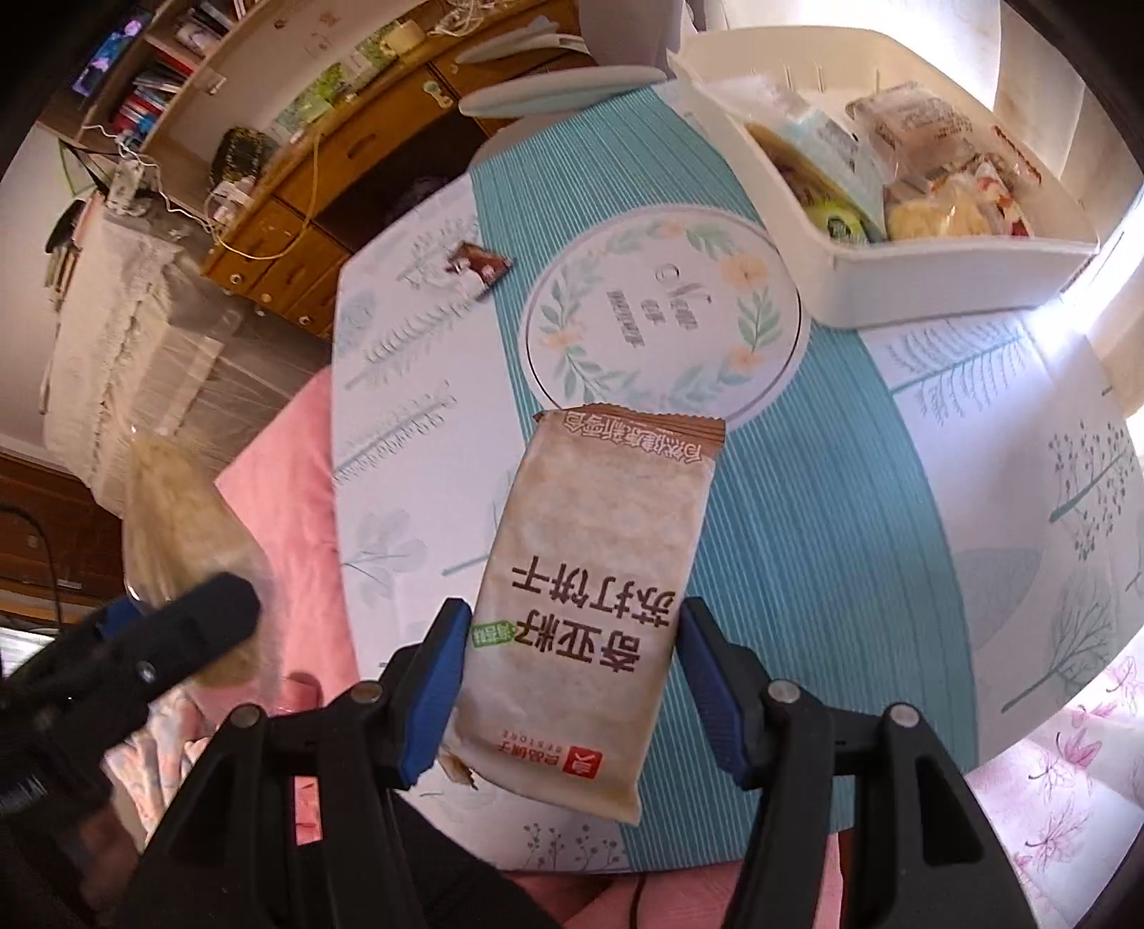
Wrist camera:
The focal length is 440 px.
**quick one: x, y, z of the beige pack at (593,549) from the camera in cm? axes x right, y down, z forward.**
(0.5, 1.5, 11.5)

